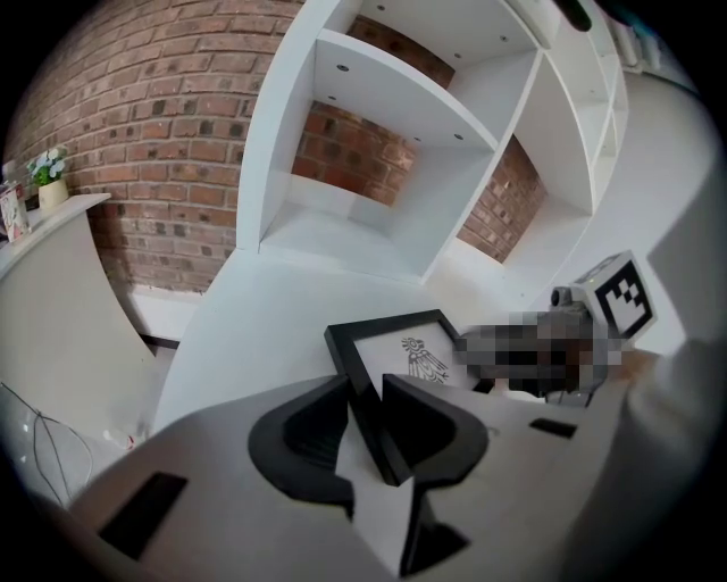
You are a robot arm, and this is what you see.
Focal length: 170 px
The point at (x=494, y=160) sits 17.6 cm from the camera.
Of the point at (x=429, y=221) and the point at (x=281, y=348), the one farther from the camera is the point at (x=429, y=221).
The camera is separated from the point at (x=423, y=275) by 29.4 cm.
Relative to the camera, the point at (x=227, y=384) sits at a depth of 8.5 cm.
